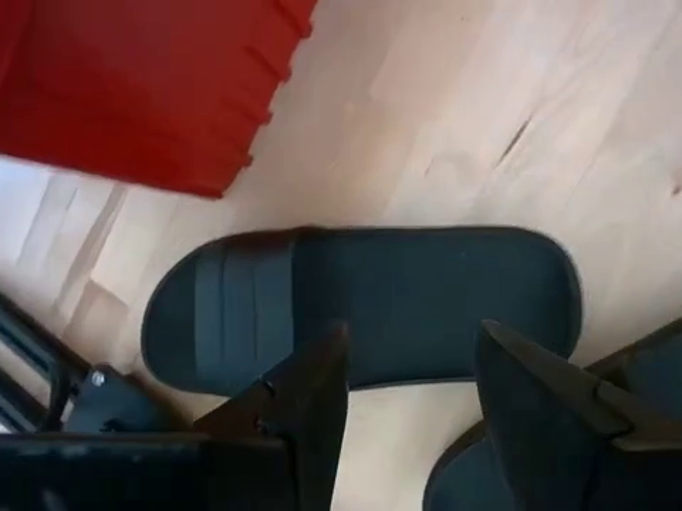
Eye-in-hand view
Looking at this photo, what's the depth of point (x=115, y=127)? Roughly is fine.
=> 21 cm.
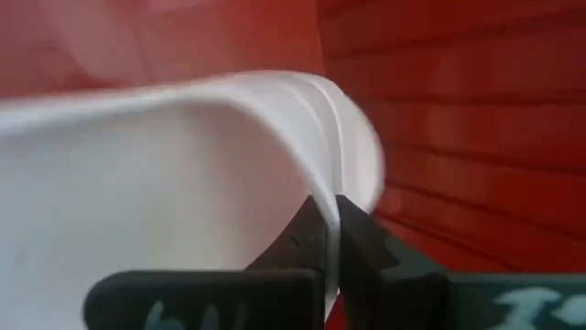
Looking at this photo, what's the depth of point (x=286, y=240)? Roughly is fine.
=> 7 cm.
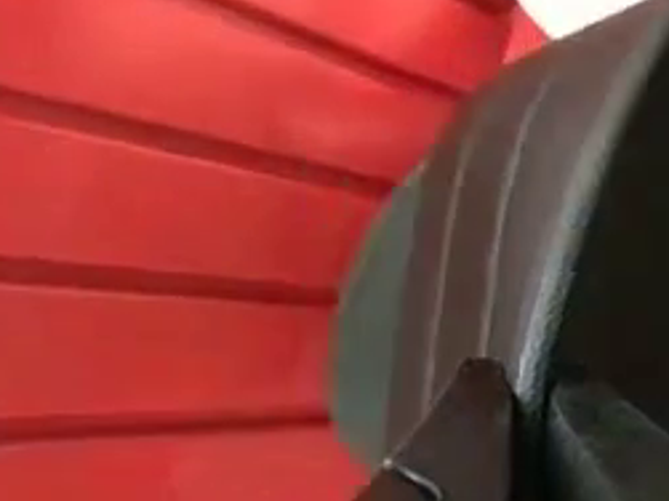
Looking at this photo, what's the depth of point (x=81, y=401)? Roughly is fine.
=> 19 cm.
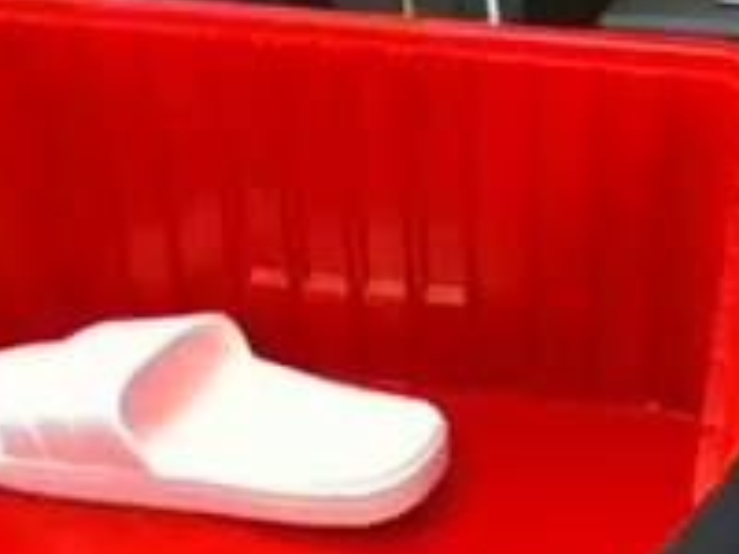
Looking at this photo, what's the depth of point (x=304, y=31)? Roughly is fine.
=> 59 cm.
